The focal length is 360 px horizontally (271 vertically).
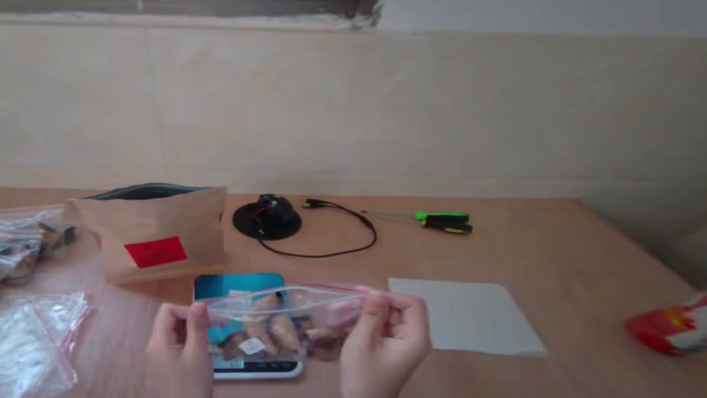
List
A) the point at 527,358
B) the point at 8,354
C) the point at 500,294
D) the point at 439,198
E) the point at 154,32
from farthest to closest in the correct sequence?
1. the point at 439,198
2. the point at 500,294
3. the point at 527,358
4. the point at 154,32
5. the point at 8,354

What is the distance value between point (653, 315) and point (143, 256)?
0.656m

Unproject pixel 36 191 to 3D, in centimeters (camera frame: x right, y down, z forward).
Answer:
(-59.1, -2.7, 54.6)

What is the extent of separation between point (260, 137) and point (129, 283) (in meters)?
0.386

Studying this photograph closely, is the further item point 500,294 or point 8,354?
point 500,294

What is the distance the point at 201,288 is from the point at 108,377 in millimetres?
178

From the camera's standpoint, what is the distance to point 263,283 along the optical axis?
1.573 ft

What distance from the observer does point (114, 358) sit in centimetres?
35.6

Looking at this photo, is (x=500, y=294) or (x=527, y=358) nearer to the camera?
(x=527, y=358)

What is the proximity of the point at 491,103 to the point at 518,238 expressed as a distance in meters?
0.307

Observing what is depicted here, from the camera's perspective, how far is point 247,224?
24.22 inches

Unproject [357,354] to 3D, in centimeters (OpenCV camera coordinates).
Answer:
(0.3, 15.8, 28.1)

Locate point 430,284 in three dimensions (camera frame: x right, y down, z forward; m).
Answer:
(0.108, 0.175, 0.609)

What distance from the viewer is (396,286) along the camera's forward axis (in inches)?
23.19

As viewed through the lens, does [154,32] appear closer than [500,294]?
Yes

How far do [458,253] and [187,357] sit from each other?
0.517m

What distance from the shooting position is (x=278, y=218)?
2.068ft

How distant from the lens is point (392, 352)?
28.1cm

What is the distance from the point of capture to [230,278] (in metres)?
0.482

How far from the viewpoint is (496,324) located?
0.569 metres

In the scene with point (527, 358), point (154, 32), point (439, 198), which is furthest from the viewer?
point (439, 198)

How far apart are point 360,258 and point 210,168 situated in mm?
338

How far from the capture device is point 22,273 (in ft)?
1.276
